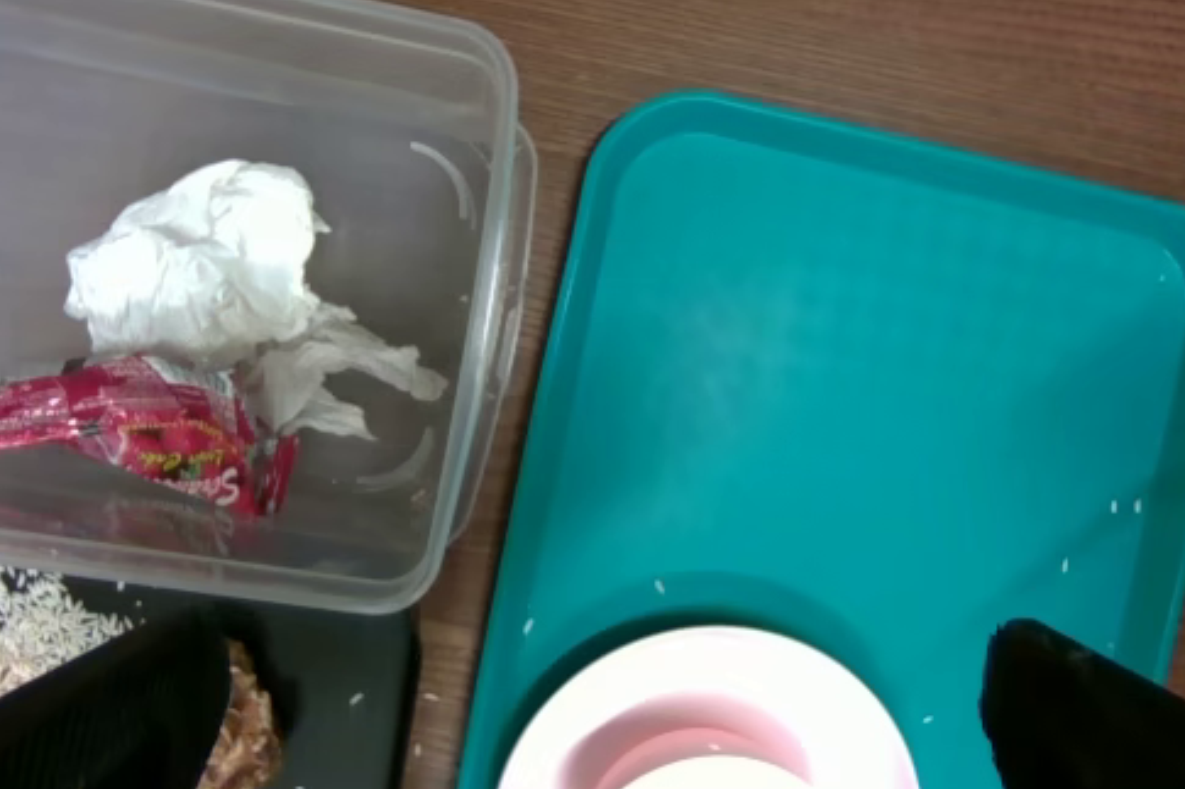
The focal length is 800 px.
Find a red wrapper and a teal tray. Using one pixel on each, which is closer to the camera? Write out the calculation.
Red wrapper: pixel (142, 414), depth ≈ 28.6 cm
Teal tray: pixel (895, 343), depth ≈ 35.7 cm
Compare the depths: 28.6 < 35.7
Closer: red wrapper
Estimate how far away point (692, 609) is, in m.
0.35
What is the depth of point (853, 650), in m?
0.36
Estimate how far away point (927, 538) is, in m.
0.36
